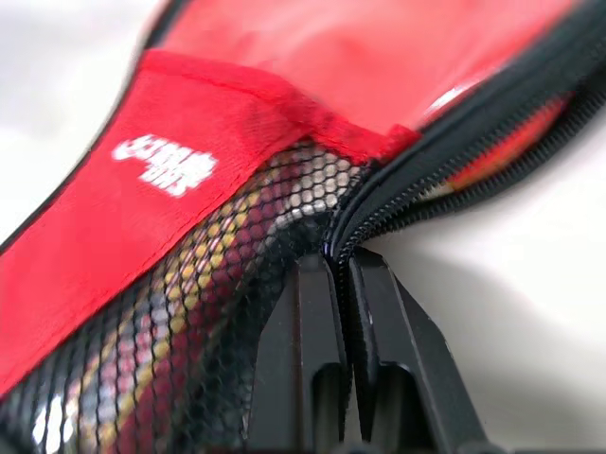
the spot at x=99, y=308 depth (millimeters): 105
the spot at x=65, y=326 ↔ the spot at x=403, y=196 distance (millimeters): 100
more distant: the spot at x=495, y=275 or the spot at x=116, y=142: spot at x=116, y=142
distance between the spot at x=259, y=221 and the spot at x=495, y=275 (millimeters): 62
the spot at x=403, y=196 depth from viewpoint (millimeters): 82
